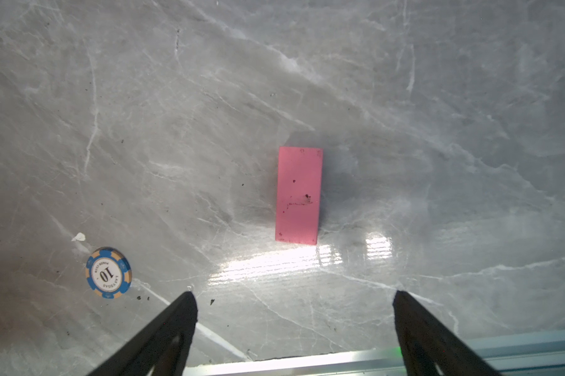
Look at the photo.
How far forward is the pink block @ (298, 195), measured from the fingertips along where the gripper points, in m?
0.058 m

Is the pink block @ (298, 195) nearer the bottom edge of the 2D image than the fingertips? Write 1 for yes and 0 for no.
0

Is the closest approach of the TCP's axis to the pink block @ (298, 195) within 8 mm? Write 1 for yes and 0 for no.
0

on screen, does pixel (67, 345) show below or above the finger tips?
below

